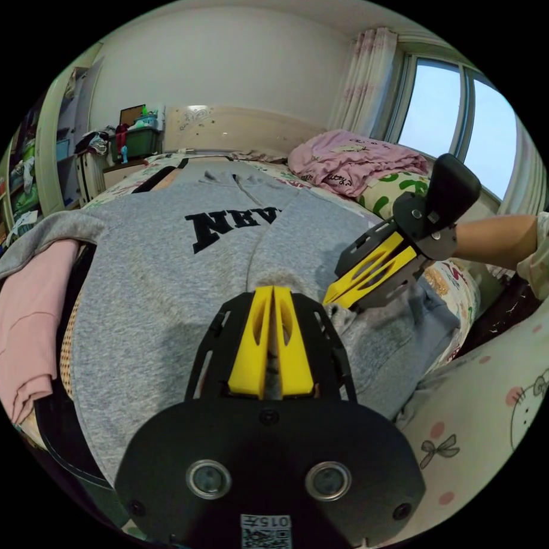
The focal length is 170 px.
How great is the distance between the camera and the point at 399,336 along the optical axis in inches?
7.91

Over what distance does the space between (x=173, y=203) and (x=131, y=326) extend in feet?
1.214

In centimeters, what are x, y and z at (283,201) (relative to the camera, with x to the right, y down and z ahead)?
(2.9, -24.3, 53.6)

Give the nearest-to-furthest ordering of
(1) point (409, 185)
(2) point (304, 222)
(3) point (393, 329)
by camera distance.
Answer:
1. (3) point (393, 329)
2. (2) point (304, 222)
3. (1) point (409, 185)

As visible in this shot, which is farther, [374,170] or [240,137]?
[240,137]

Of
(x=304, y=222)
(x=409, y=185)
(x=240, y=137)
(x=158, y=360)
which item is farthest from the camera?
(x=240, y=137)

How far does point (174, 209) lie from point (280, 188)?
440 mm

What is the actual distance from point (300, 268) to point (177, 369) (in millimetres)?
224

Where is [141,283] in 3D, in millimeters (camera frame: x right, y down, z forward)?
(-188, 10, 194)

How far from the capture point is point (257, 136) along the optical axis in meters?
1.881

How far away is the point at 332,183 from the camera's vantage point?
97.6 centimetres

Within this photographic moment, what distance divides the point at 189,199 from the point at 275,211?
255 millimetres

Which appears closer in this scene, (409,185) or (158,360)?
(158,360)

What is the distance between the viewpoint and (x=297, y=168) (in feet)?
4.020

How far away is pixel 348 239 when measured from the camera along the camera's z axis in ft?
1.346

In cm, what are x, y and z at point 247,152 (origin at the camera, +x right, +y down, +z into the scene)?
(-29.9, -140.4, 163.6)

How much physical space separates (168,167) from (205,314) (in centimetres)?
115.3

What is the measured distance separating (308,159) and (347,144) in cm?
38.8

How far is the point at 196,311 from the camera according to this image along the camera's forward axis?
0.614 feet

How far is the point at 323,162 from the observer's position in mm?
1012

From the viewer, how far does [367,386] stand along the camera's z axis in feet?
0.478

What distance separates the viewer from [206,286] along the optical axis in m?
0.220

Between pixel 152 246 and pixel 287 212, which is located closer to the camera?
pixel 152 246
